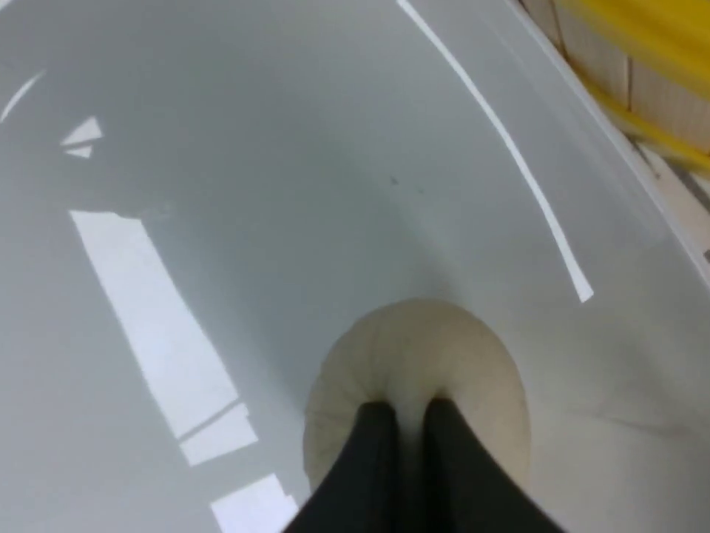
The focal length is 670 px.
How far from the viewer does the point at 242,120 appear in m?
0.196

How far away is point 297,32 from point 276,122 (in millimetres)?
25

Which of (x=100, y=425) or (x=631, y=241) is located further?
(x=100, y=425)

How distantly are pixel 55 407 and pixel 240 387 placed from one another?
67mm

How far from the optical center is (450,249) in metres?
0.167

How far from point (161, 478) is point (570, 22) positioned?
15.9cm

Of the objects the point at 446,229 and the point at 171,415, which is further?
the point at 171,415

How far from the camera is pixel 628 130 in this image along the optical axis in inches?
5.90

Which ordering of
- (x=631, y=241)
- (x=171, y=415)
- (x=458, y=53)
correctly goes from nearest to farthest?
(x=631, y=241)
(x=458, y=53)
(x=171, y=415)

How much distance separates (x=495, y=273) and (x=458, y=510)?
88mm

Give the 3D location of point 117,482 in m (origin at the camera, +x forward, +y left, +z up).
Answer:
(0.201, 0.070, -0.064)

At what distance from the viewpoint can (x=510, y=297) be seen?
15.9cm

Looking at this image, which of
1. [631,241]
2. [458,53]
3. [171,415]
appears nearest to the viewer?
[631,241]

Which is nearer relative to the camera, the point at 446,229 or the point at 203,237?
the point at 446,229

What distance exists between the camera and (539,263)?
0.510ft

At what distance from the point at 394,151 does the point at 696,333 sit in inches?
3.34

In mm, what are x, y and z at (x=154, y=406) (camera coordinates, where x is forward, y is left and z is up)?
(199, 59, -41)

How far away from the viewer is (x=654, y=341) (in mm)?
139

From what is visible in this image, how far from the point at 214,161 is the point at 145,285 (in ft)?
0.141

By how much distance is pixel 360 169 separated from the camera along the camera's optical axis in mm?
180

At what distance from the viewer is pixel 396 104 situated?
17.6cm

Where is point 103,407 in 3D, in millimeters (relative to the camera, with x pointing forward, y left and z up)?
(206, 76, -43)

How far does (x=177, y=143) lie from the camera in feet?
0.672
